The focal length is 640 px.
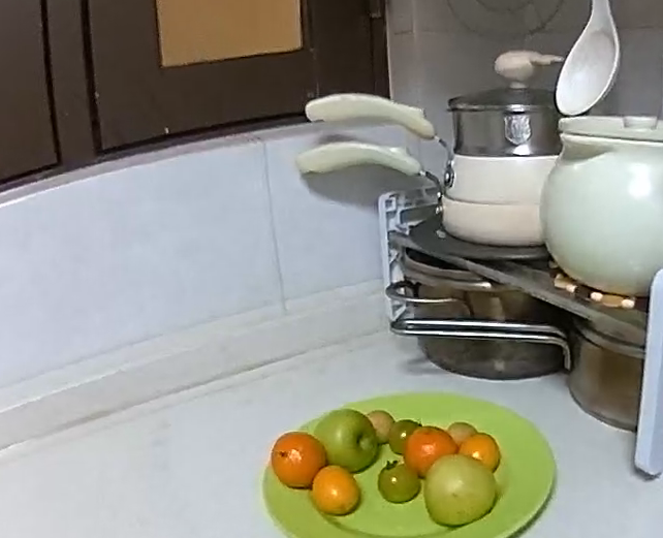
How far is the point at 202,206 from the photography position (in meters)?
0.675

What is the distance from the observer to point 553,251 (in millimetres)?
486

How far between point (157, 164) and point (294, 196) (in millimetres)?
158

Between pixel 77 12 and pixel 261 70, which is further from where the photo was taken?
pixel 261 70

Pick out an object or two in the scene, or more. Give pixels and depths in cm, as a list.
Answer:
- green plate [517,524]: 37.4 cm

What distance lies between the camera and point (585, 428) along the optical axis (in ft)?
1.674

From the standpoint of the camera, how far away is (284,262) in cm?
72.7

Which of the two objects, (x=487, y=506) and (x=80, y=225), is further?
(x=80, y=225)

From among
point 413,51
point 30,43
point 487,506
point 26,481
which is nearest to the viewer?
point 487,506

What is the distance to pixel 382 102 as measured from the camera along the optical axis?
62.7cm

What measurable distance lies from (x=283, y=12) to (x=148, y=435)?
1.656ft

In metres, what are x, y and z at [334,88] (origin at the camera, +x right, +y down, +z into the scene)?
(-0.004, -0.224, 0.769)

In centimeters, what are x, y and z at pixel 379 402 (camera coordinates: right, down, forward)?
(4.3, 12.0, 56.4)

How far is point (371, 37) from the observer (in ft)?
2.526

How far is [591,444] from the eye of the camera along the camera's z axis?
0.485 meters

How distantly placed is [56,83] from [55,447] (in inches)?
15.21

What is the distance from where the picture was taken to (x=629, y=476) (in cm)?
43.5

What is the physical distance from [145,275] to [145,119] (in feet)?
0.581
